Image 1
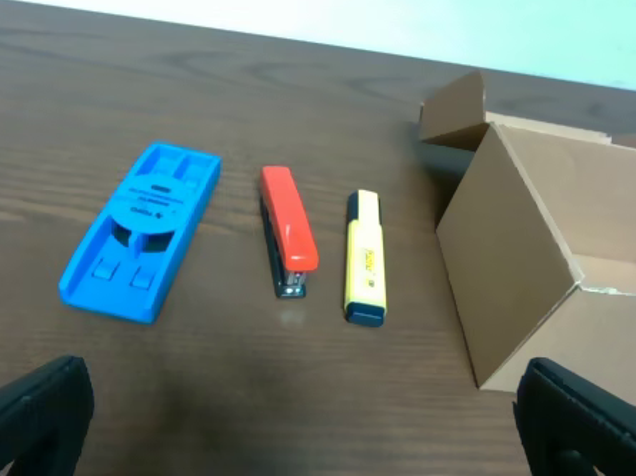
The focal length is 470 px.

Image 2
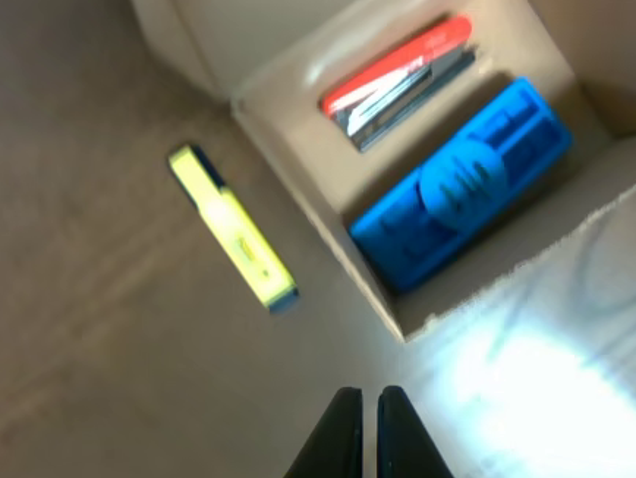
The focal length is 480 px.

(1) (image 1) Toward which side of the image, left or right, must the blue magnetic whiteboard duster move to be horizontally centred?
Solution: Right.
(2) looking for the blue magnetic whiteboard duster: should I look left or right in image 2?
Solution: Right.
